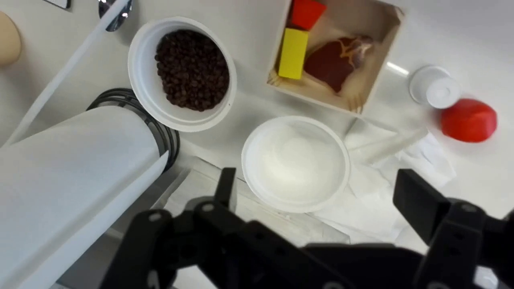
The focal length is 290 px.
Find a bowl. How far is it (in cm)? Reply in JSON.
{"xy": [188, 121], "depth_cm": 43.2}
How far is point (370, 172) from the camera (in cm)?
43.8
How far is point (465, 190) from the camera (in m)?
0.44
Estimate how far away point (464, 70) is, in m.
0.37
